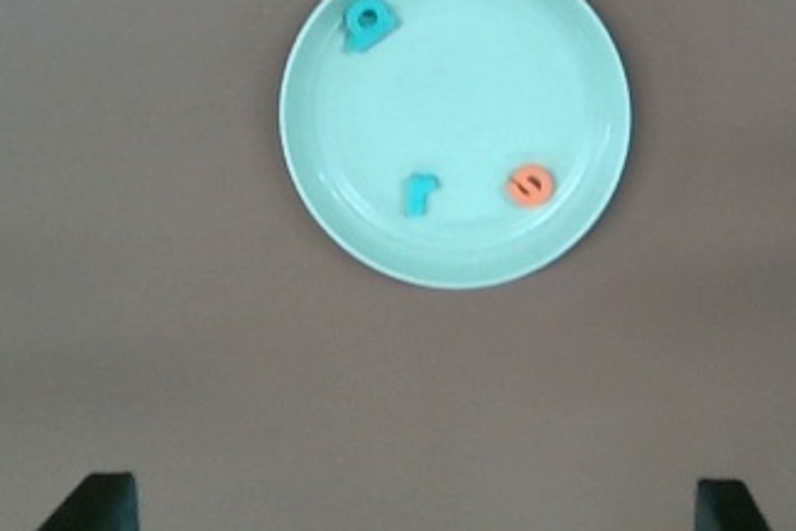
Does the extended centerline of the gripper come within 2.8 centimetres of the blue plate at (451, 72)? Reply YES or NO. NO
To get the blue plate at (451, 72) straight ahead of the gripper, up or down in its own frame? up
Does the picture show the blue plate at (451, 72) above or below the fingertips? above
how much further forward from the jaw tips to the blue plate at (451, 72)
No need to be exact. 40 centimetres
